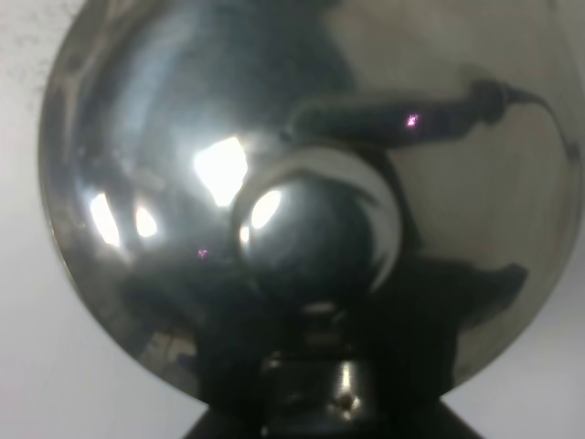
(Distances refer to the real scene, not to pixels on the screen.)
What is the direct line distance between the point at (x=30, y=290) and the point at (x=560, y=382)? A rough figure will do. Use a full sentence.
The actual distance between the point at (x=30, y=290) and the point at (x=560, y=382) is close to 8 inches.
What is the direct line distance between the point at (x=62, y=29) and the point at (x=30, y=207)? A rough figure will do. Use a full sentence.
The actual distance between the point at (x=62, y=29) and the point at (x=30, y=207) is close to 2 inches.
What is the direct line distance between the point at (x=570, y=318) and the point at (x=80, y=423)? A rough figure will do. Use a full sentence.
The actual distance between the point at (x=570, y=318) and the point at (x=80, y=423) is close to 7 inches.
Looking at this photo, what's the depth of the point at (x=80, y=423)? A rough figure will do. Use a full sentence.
Along the camera's viewing axis, the point at (x=80, y=423) is 8 inches out.
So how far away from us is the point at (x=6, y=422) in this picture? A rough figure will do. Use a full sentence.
From the look of it, the point at (x=6, y=422) is 8 inches from the camera.
